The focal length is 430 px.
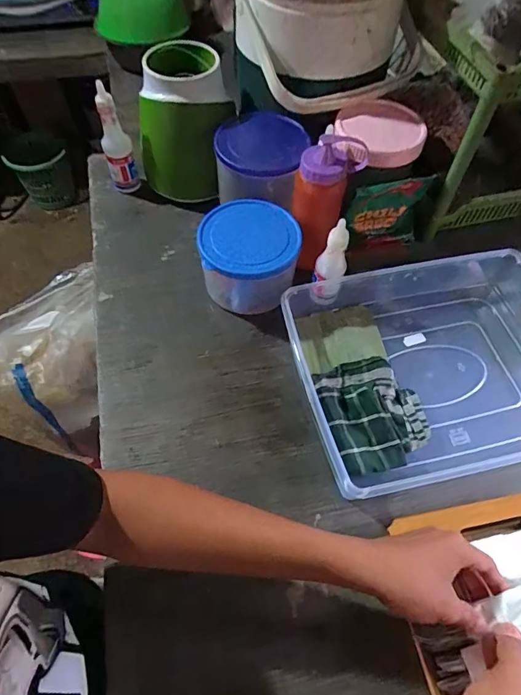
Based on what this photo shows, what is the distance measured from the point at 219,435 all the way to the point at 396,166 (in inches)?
17.04

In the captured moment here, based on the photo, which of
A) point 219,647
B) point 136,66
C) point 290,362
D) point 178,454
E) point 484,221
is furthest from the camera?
point 136,66

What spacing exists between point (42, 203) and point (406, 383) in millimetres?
2032

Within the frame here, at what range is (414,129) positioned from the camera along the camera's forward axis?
0.603 m

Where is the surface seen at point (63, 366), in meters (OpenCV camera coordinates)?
(-0.471, 0.045, 1.019)

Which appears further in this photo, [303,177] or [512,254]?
[512,254]

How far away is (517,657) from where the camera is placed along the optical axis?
34.0 cm

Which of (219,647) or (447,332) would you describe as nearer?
(219,647)

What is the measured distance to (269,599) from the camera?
44.6cm

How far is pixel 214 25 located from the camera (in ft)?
5.570

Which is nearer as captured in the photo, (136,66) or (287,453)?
(287,453)

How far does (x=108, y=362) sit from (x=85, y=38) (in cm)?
138.3

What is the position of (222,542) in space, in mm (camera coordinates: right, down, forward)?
(-31, 159, 345)

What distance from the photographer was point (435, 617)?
34.3cm

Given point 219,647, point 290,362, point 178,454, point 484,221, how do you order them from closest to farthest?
point 219,647, point 178,454, point 290,362, point 484,221

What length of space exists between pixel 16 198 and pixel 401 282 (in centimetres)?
194.2

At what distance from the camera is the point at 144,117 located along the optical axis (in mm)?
640

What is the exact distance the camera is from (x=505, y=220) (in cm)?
72.7

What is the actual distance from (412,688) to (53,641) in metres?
0.328

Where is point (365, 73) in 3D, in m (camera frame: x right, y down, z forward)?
(0.152, -0.397, 0.632)

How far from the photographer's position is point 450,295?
2.178ft

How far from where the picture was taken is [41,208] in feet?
6.631

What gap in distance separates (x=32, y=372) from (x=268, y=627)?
0.769m
